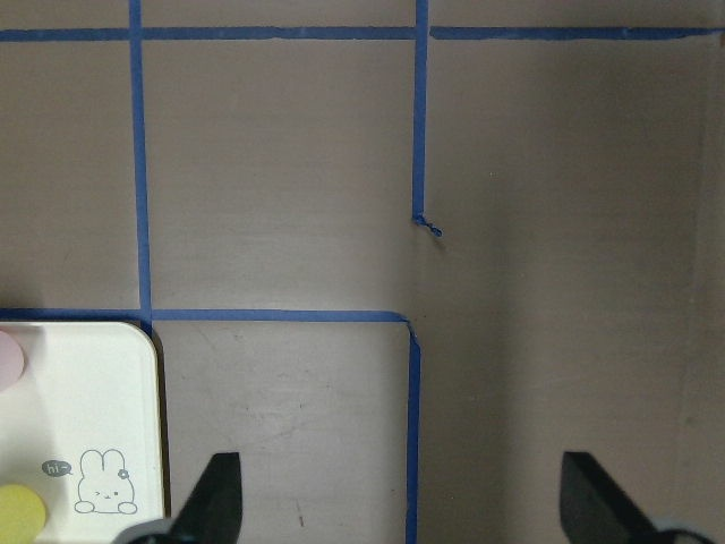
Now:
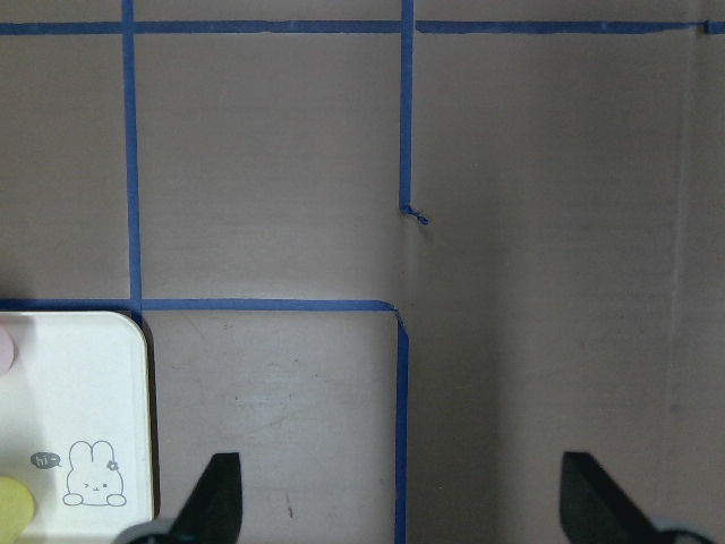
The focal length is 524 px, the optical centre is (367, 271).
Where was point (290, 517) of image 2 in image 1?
[301, 526]
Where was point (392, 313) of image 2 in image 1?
[404, 324]
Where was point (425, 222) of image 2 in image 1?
[438, 233]
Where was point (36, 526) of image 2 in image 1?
[49, 533]
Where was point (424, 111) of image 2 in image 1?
[438, 119]
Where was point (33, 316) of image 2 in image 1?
[42, 326]
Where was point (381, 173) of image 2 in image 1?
[393, 183]
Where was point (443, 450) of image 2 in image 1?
[454, 461]
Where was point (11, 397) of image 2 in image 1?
[22, 406]
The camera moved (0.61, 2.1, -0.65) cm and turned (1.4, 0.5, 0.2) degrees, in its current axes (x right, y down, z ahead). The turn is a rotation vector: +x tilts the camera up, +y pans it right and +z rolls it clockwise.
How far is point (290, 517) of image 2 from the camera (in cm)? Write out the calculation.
Match in image 1: (301, 526)
Lens distortion: small
With the camera's turn undone = (301, 526) rotated by (-1.4, -0.5, -0.2) degrees = (296, 543)
Parallax in y = 543 - 517 = 26 px
Pixels from centre = 543 - 271 = 272 px
Depth = (focal length * move down - pixels from centre * move ahead) / parallax = (524 * 2.1 - 272 * (-0.65)) / 26 = (1100.4 - (-176.8)) / 26 = 1277.2 / 26 = 49.1 cm
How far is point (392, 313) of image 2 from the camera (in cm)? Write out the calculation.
Match in image 1: (404, 324)
Lens distortion: small
With the camera's turn undone = (404, 324) rotated by (-1.4, -0.5, -0.2) degrees = (400, 337)
Parallax in y = 337 - 313 = 24 px
Pixels from centre = 337 - 271 = 66 px
Depth = (focal length * move down - pixels from centre * move ahead) / parallax = (524 * 2.1 - 66 * (-0.65)) / 24 = (1100.4 - (-42.9)) / 24 = 1143.3 / 24 = 47.6 cm
